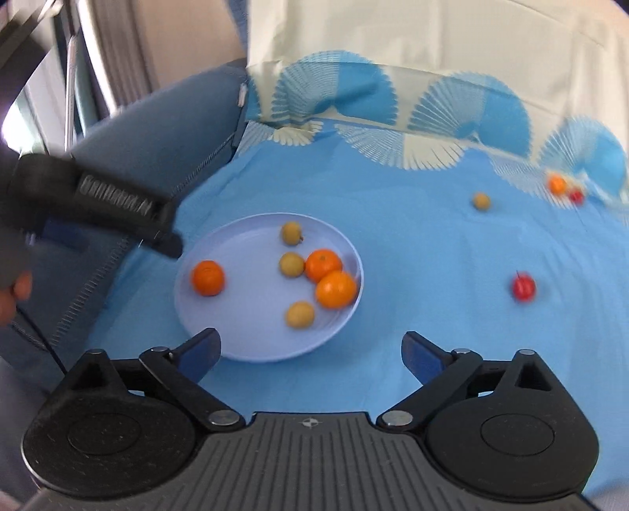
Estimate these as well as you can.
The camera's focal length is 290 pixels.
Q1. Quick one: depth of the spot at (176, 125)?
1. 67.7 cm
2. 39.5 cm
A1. 2.

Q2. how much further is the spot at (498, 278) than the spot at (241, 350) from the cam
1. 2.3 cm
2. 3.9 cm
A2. 2.

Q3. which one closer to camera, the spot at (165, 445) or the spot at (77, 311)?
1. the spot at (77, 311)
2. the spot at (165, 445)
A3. 2.

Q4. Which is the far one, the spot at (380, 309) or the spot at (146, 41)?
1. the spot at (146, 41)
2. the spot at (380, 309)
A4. 1.

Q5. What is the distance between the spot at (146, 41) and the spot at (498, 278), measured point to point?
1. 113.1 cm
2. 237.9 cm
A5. 1.

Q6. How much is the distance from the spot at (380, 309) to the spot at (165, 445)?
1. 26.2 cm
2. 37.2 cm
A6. 1.

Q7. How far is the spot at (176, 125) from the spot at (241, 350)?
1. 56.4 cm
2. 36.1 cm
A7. 2.

